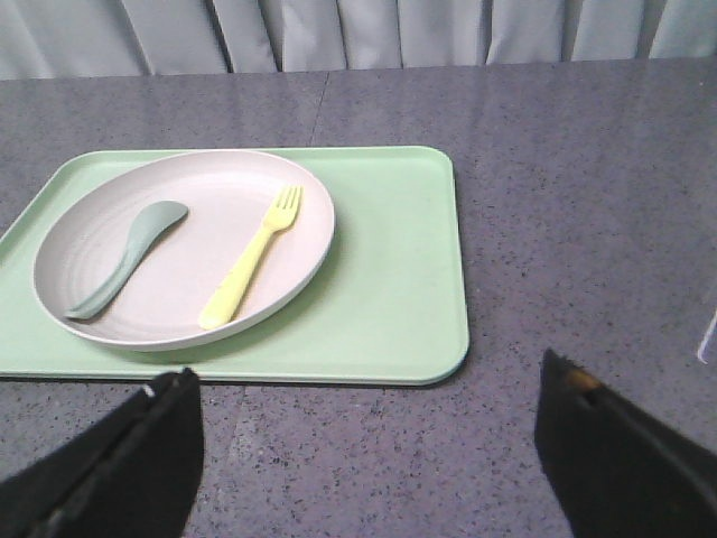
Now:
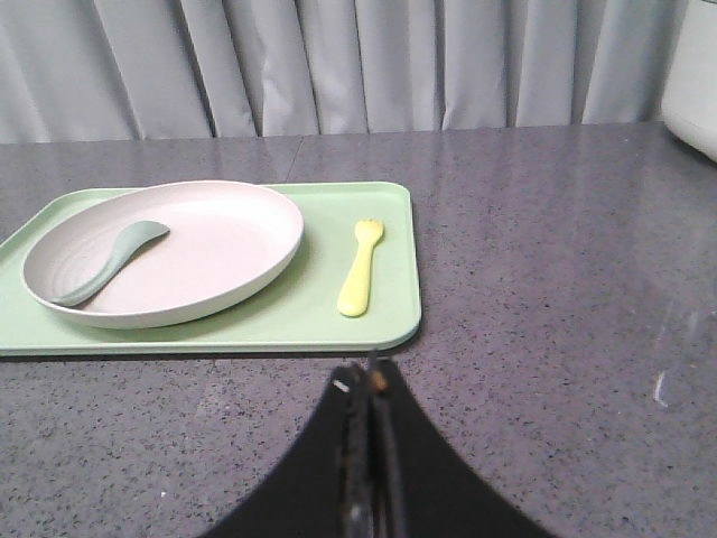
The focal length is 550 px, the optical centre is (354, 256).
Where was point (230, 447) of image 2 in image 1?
[266, 505]
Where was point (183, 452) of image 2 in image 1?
[217, 509]
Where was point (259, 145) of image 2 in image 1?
[280, 84]
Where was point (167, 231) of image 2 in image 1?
[186, 212]
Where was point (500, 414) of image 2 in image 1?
hidden
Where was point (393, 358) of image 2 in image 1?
[438, 392]
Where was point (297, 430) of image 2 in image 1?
[336, 486]
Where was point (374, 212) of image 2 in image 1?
[412, 186]
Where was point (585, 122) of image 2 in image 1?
[653, 56]
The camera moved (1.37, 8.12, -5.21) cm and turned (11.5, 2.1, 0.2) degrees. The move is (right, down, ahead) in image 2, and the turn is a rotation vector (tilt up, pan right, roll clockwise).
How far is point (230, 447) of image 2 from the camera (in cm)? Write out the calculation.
Match in image 1: (266, 505)
Lens distortion: small
Corrected for the turn = (266, 505) rotated by (-11.5, -2.1, -0.2) degrees = (234, 656)
Disparity in y = 656 - 447 = 209 px
Pixels from centre = 656 - 256 = 400 px
Depth = (focal length × move down - pixels from centre × move ahead) / disparity = (550 × 8.12 - 400 × (-5.21)) / 209 = (4466 - (-2084)) / 209 = 6550 / 209 = 31.3 cm
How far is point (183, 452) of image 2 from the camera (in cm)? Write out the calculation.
Match in image 1: (217, 509)
Lens distortion: small
Corrected for the turn = (217, 509) rotated by (-11.5, -2.1, -0.2) degrees = (178, 663)
Disparity in y = 663 - 452 = 211 px
Pixels from centre = 663 - 256 = 407 px
Depth = (focal length × move down - pixels from centre × move ahead) / disparity = (550 × 8.12 - 407 × (-5.21)) / 211 = (4466 - (-2120.47)) / 211 = 6586.47 / 211 = 31.2 cm
